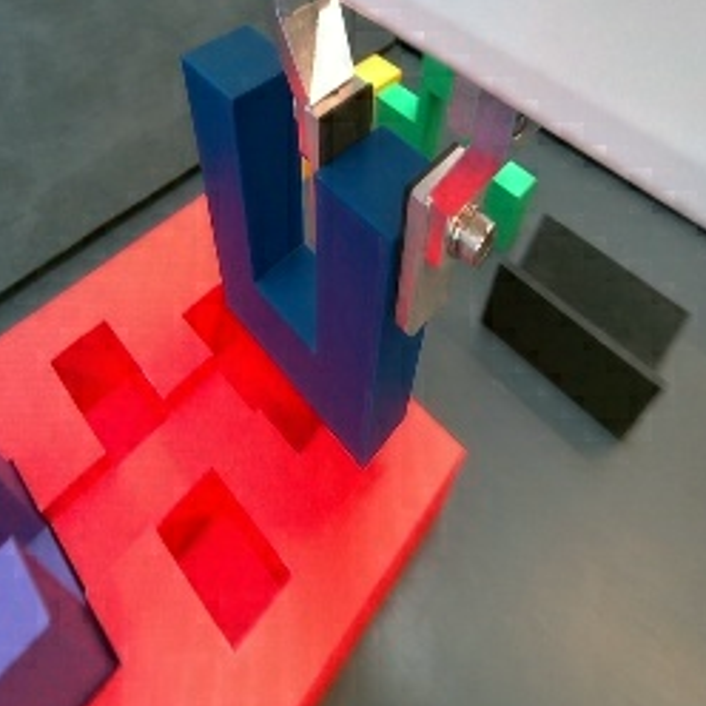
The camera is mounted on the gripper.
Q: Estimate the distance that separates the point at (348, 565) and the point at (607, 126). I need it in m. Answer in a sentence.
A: The distance separating the point at (348, 565) and the point at (607, 126) is roughly 0.179 m.
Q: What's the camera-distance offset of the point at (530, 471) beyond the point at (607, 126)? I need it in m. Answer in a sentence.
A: The extra depth of the point at (530, 471) over the point at (607, 126) is 0.235 m.
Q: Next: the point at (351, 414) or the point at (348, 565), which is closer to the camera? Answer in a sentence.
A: In the depth comparison of the point at (351, 414) and the point at (348, 565), the closer one is the point at (351, 414).
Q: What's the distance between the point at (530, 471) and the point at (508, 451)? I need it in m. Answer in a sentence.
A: From the point at (530, 471) to the point at (508, 451) it is 0.017 m.
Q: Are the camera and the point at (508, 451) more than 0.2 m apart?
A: yep
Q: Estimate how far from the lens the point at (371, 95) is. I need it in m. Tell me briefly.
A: The depth of the point at (371, 95) is 0.135 m.
